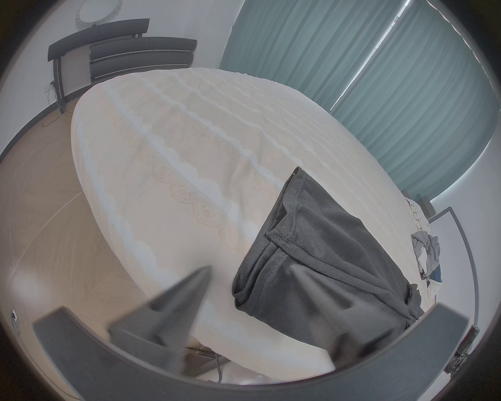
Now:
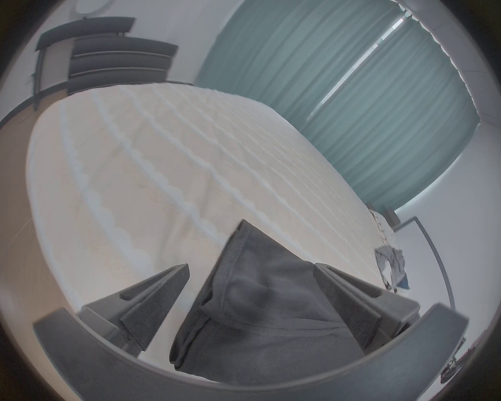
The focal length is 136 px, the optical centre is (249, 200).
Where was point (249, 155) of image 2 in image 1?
[290, 125]
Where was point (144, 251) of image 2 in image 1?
[209, 182]
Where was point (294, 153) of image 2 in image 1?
[329, 130]
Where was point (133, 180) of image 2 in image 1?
[193, 130]
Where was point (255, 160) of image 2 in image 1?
[296, 129]
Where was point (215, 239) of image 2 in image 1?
[274, 182]
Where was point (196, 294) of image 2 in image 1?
[261, 226]
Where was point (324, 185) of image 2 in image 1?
[360, 162]
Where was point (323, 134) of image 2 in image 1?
[354, 117]
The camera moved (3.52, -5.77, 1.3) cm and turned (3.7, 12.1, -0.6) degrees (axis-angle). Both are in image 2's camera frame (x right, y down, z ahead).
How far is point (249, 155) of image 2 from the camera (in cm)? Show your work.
In image 1: (290, 125)
Lens distortion: too large to triangulate
Depth by eye: about 31.3 cm
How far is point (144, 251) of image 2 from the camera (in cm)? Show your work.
In image 1: (209, 182)
Lens distortion: too large to triangulate
Depth by eye: about 10.3 cm
